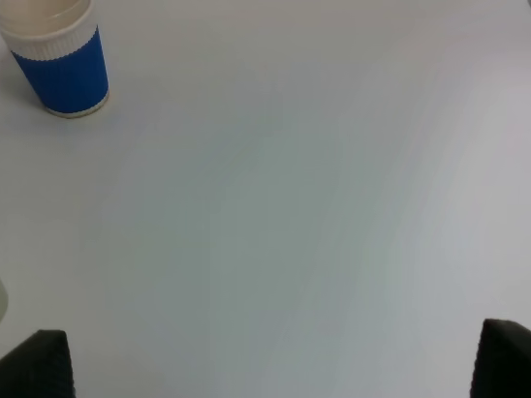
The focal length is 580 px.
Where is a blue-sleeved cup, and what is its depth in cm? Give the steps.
Position in the image: (50, 36)
Edge pixels: (17, 61), (101, 46)
Apparent size = √((101 − 17)² + (61 − 46)²) = 85 px
Actual size ≈ 6.2 cm
Depth = focal length × actual size ÷ apparent size = 580 × 6.2 ÷ 85 = 42.3 cm
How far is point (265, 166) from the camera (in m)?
0.45
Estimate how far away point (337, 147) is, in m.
0.46
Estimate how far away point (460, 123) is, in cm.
47.6
